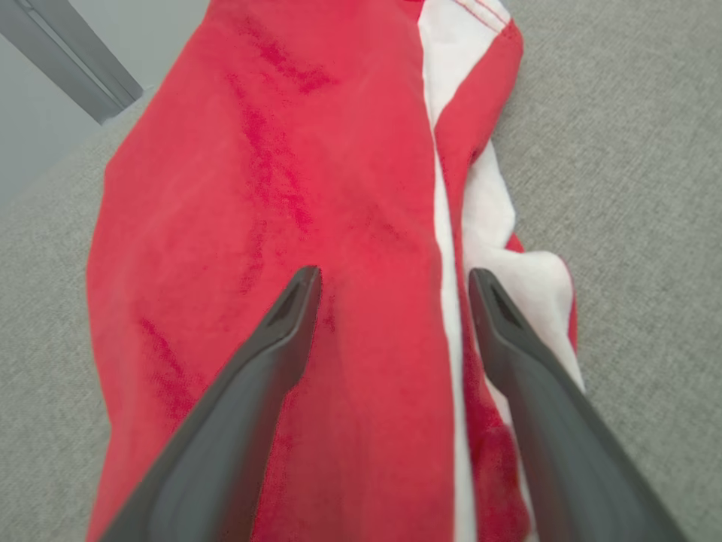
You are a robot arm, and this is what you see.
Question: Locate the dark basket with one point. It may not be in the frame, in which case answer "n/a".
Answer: n/a

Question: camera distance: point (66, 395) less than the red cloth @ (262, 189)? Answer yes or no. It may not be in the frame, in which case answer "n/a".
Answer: No

